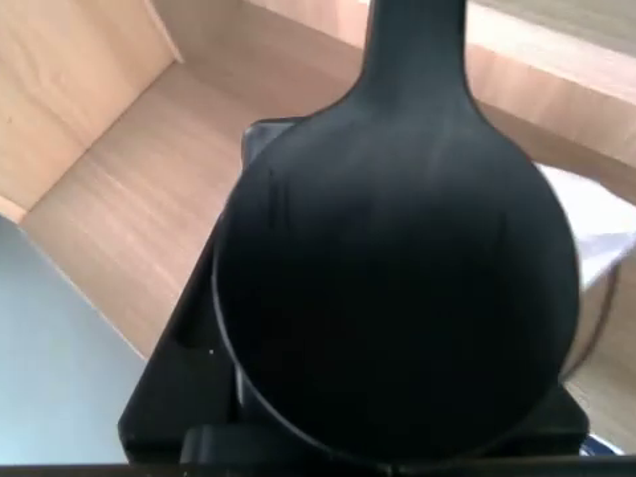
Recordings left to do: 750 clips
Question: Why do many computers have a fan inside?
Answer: The fan moves air to keep the parts from overheating.

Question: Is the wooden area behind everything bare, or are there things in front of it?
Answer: It is partly covered by things in front of it.

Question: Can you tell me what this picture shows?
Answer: A dark, rounded object with a narrower neck fills the middle of the view, with other black parts beneath it and pale wooden surfaces around it.

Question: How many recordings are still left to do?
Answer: 750 clips

Question: Which of the spot at pixel (107, 129) and the point at (606, 225) is at the greater distance from the camera?
Answer: The spot at pixel (107, 129)

